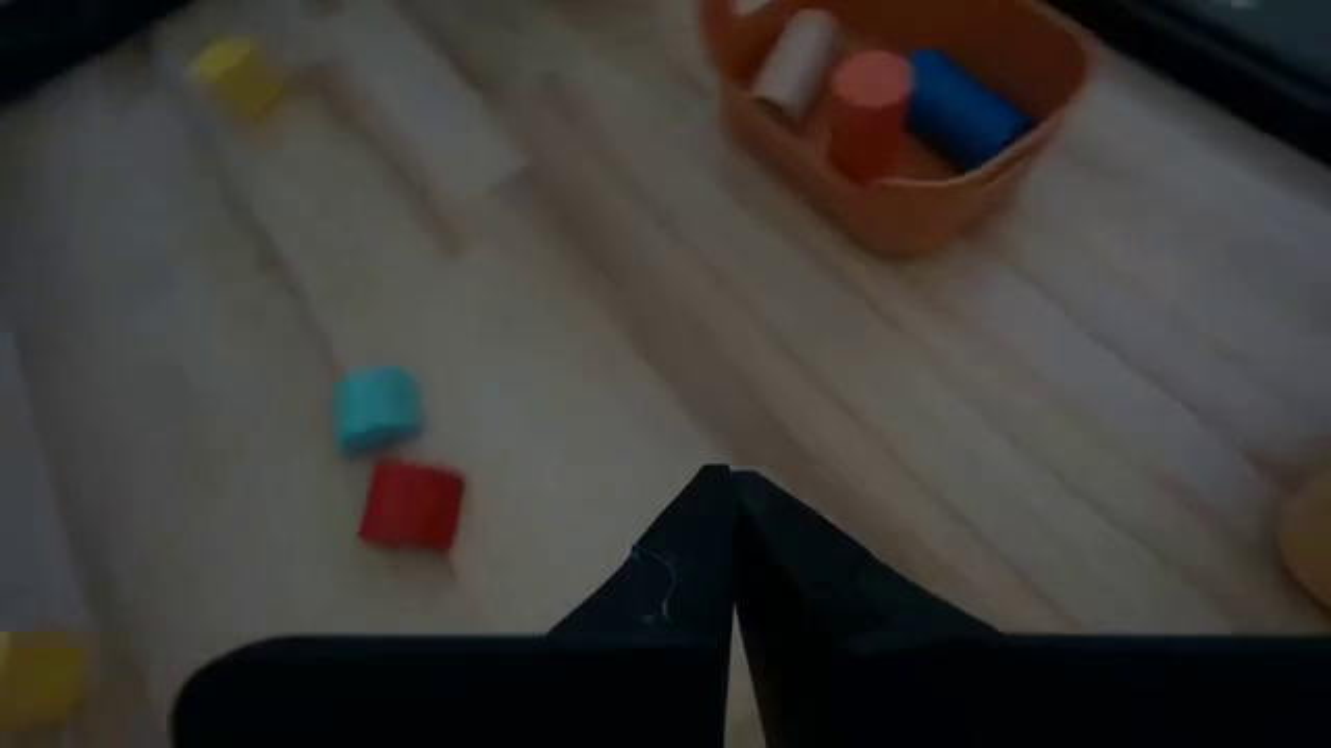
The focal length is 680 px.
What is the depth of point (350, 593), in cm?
27.1
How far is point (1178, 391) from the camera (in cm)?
25.5
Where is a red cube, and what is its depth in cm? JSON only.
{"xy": [412, 505], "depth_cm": 26.3}
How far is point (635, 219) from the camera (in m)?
0.330
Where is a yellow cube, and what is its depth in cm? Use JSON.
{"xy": [233, 71], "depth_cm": 38.6}
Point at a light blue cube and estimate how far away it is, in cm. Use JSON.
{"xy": [381, 418], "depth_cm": 28.4}
